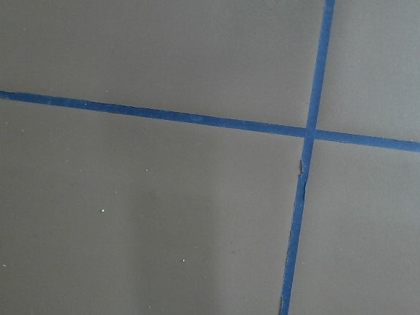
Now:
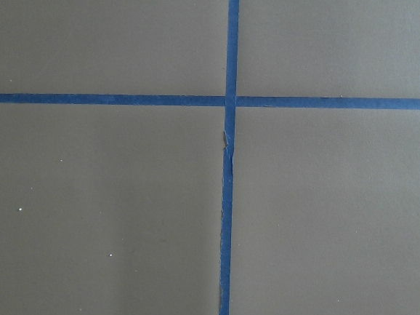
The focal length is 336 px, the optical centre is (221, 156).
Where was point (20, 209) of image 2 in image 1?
[103, 210]
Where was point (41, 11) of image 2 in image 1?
[142, 30]
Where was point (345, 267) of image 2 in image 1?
[396, 292]
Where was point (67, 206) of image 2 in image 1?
[148, 213]
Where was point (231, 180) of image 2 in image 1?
[302, 205]
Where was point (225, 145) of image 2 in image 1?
[300, 173]
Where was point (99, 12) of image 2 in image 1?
[197, 37]
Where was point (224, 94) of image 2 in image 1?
[304, 126]
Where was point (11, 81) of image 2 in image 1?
[106, 91]
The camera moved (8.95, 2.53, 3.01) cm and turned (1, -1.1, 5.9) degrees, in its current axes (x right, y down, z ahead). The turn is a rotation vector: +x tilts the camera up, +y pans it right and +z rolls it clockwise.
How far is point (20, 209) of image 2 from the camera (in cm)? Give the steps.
Same point in image 1: (103, 210)
Lens distortion: small
Corrected for the turn = (103, 210) rotated by (-1, 1.1, -5.9) degrees = (116, 227)
Shift in x = 116 - 20 = 96 px
Pixels from centre = 116 - 221 = -105 px
Depth = (focal length × move right - pixels from centre × move ahead) / shift = (336 × 8.95 - (-105) × 3.01) / 96 = (3007.2 - (-316.05)) / 96 = 3323.25 / 96 = 34.6 cm
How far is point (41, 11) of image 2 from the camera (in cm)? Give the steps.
Same point in image 1: (142, 30)
Lens distortion: small
Corrected for the turn = (142, 30) rotated by (-1, 1.1, -5.9) degrees = (137, 46)
Shift in x = 137 - 41 = 96 px
Pixels from centre = 137 - 221 = -84 px
Depth = (focal length × move right - pixels from centre × move ahead) / shift = (336 × 8.95 - (-84) × 3.01) / 96 = (3007.2 - (-252.84)) / 96 = 3260.04 / 96 = 34.0 cm
